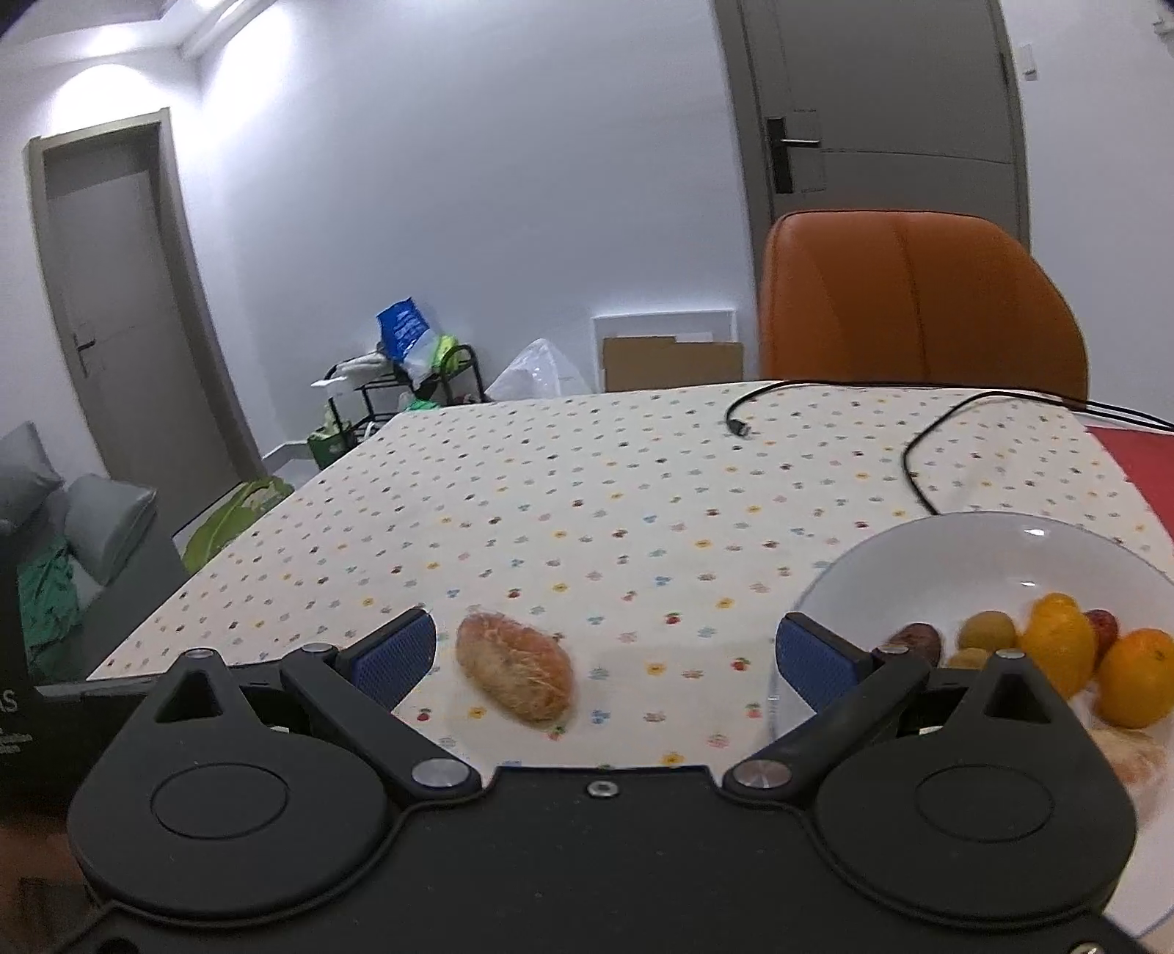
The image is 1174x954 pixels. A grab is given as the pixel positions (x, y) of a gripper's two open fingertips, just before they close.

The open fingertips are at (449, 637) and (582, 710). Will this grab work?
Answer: Yes

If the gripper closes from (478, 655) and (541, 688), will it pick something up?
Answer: No

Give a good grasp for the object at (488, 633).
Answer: [[442, 649], [595, 688]]

